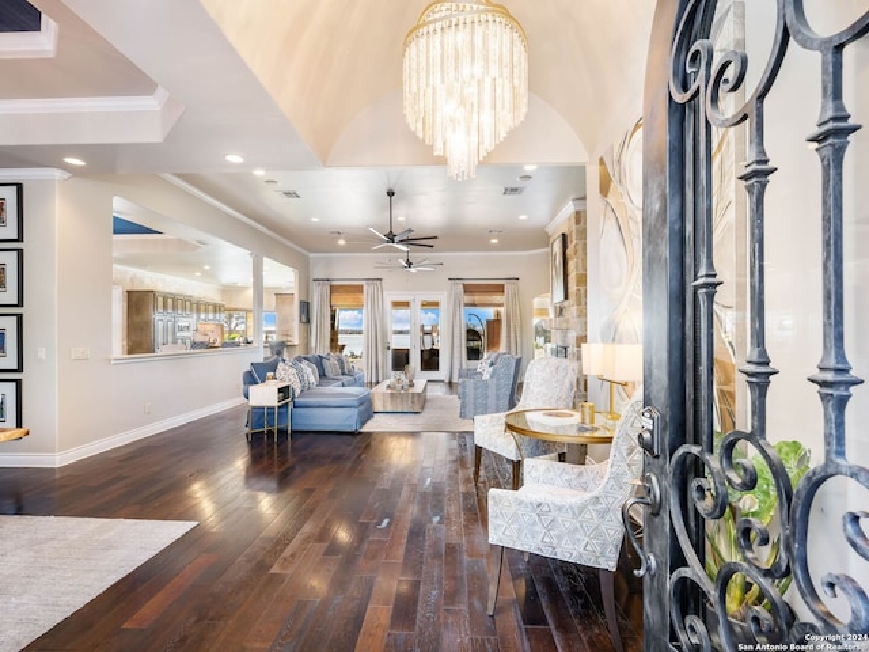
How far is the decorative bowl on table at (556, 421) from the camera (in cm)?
287.7
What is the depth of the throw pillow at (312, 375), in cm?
625.0
